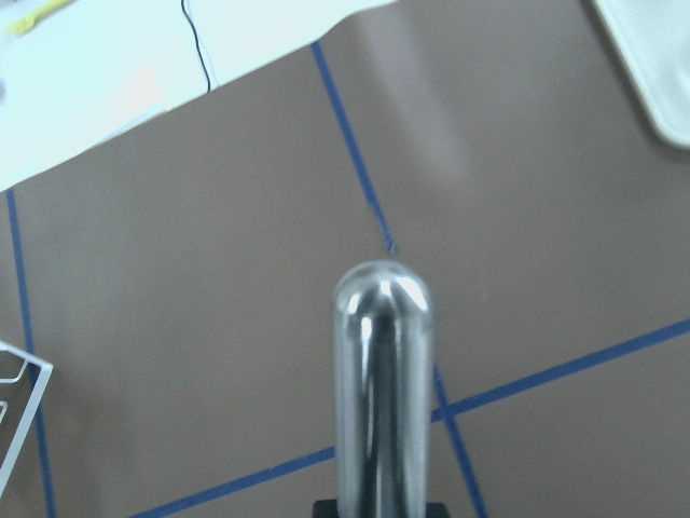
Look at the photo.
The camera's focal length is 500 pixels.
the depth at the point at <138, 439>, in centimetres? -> 49.9 centimetres, roughly.
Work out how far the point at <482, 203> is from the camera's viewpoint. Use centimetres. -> I'd say 46.5 centimetres.
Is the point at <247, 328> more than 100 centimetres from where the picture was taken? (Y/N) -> N
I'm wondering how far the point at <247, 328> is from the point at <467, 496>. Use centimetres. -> ~25.7 centimetres
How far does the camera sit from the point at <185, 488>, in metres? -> Somewhere near 0.476 metres.
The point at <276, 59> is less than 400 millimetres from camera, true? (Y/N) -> N
